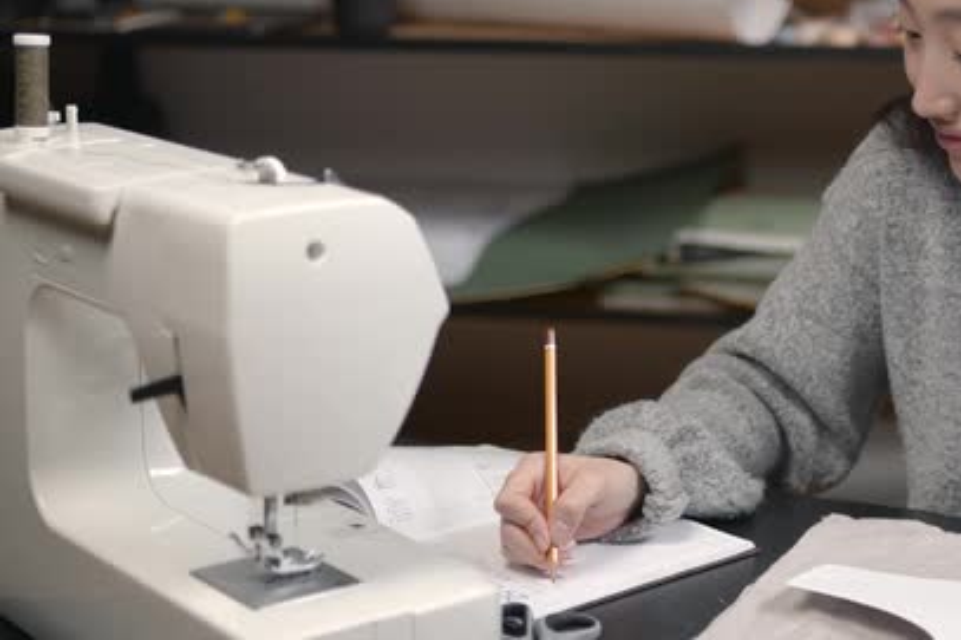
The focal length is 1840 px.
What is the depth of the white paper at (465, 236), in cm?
242.0
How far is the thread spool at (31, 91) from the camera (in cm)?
110.8
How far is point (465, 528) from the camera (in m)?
1.263
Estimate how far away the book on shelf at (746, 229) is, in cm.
232.8
